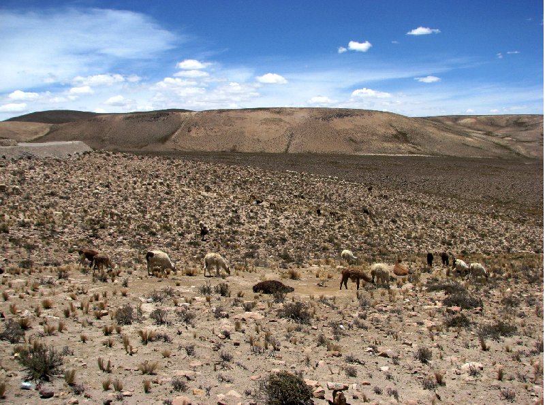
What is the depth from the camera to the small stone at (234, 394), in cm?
806.2
